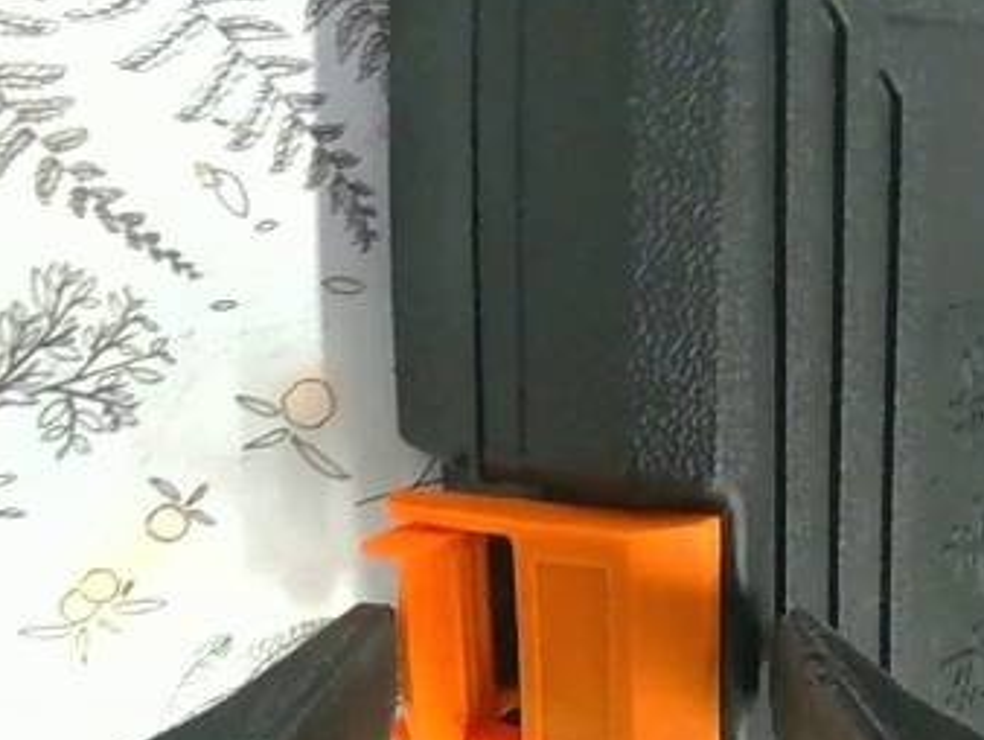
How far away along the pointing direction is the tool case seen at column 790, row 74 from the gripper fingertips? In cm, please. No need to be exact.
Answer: 4 centimetres
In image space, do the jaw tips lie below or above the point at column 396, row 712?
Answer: above
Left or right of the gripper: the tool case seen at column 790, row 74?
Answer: right
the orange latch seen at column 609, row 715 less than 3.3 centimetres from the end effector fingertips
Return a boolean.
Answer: true
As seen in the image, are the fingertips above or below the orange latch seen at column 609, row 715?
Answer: above
